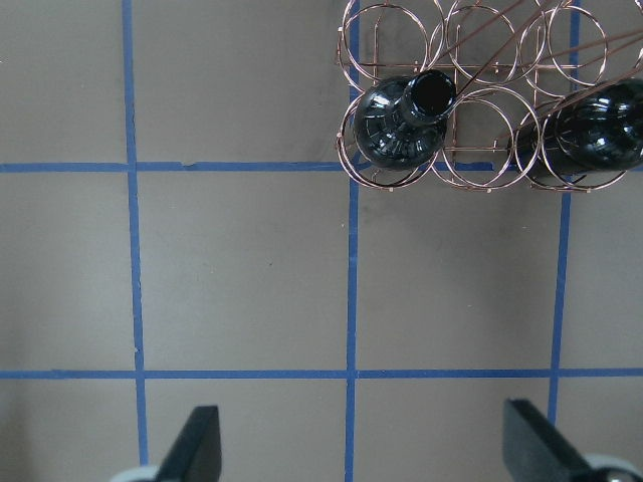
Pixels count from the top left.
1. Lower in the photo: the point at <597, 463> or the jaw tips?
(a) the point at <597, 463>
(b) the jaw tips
a
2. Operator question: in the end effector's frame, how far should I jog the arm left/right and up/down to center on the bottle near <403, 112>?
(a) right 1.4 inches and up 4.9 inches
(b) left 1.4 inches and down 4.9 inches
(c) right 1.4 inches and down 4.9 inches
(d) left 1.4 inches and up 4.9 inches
a
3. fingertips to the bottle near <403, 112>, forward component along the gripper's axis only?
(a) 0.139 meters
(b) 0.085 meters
a
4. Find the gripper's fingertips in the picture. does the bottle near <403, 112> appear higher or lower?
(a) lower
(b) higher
b
